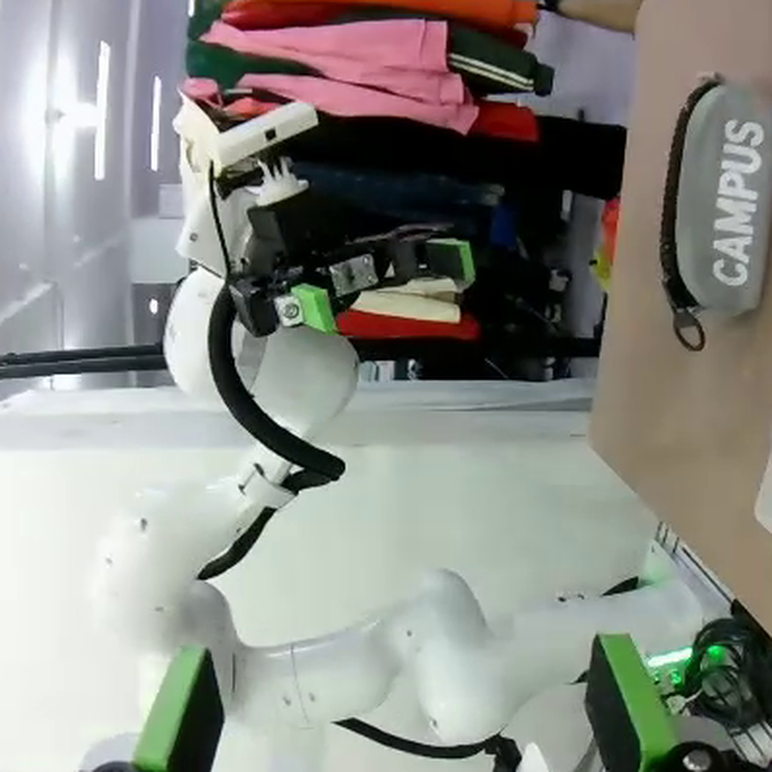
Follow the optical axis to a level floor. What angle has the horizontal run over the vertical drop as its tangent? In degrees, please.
80

